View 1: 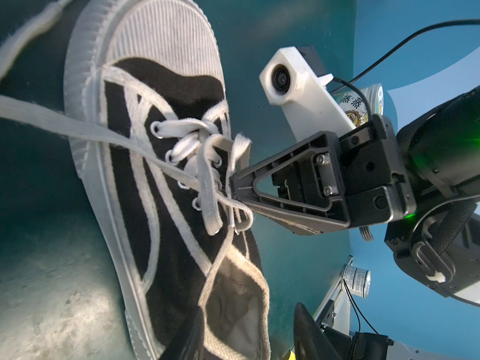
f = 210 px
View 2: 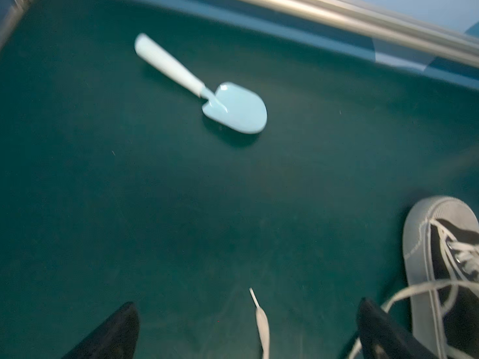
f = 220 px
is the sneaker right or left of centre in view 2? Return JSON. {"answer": "right"}
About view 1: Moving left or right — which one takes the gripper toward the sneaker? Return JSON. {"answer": "left"}
